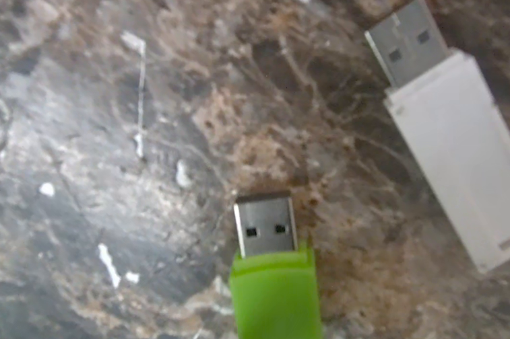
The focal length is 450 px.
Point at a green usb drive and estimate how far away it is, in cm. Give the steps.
Location: (274, 268)
Opposite edges: (234, 317), (319, 308)
Apparent size = √((319 − 234)² + (317 − 308)²) = 85 px
Real size ≈ 1.8 cm
Distance = focal length × real size ÷ apparent size = 450 × 1.8 ÷ 85 = 9.5 cm
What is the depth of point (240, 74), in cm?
9.1
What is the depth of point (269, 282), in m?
0.095
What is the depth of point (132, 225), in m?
0.100
